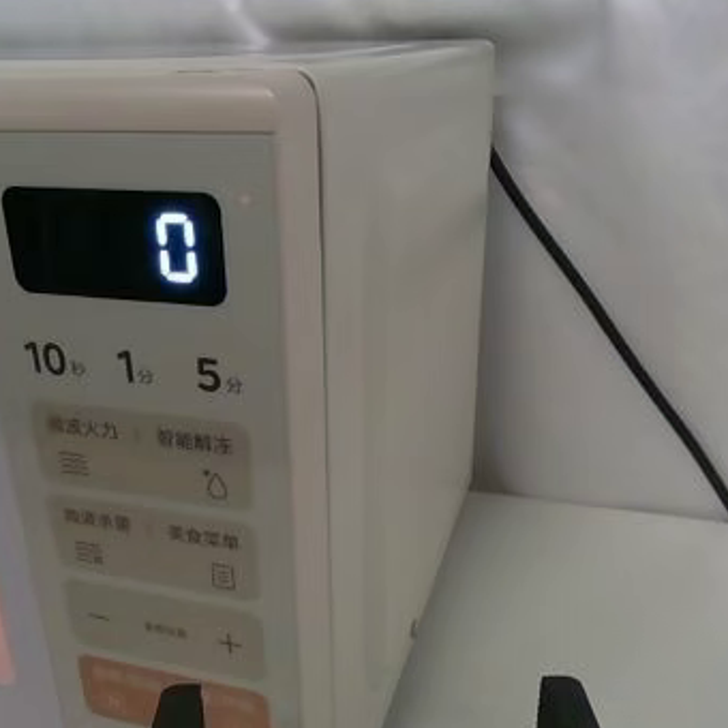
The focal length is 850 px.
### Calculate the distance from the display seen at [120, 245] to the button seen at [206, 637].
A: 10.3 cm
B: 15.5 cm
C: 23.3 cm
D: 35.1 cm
A

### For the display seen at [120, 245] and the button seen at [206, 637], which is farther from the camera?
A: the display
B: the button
B

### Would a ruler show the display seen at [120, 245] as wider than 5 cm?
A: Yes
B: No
B

